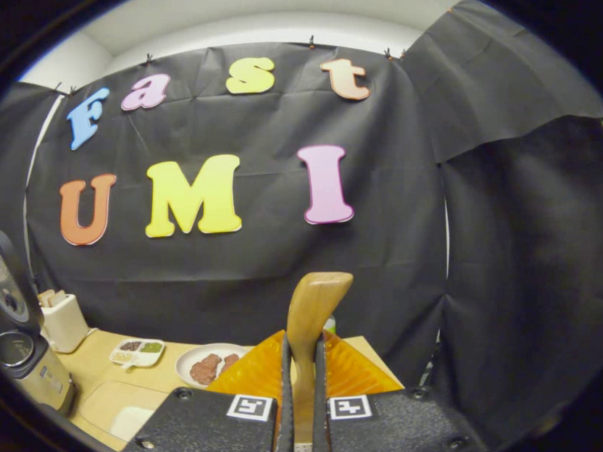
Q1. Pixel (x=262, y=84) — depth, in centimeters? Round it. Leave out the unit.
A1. 79

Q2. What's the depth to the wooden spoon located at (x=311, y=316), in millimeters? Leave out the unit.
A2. 114

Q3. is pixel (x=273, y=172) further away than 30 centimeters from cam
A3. yes

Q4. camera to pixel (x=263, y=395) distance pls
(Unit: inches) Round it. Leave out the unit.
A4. 3

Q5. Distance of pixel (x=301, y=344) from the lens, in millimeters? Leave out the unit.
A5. 112

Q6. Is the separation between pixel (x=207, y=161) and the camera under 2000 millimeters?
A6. yes

